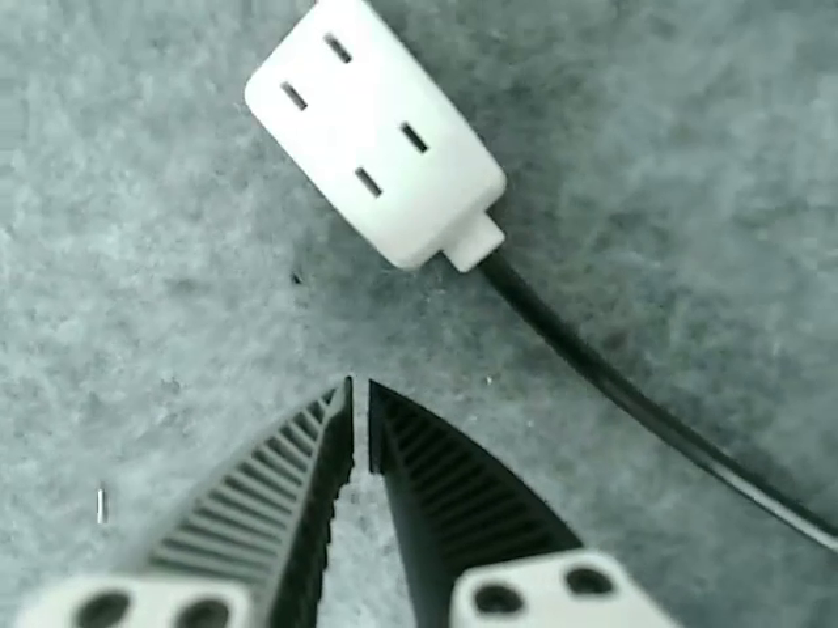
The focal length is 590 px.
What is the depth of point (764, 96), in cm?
11.8
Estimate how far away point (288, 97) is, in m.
0.121
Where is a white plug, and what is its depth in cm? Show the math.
Pixel: (342, 94)
Edges: (289, 34), (482, 257)
Span in the image = √((482 - 289)² + (257 - 34)²) = 295 px
Actual span ≈ 6.0 cm
Distance from the camera = focal length · actual span / span in the image = 590 · 6.0 / 295 = 12.0 cm
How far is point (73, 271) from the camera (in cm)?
14.8
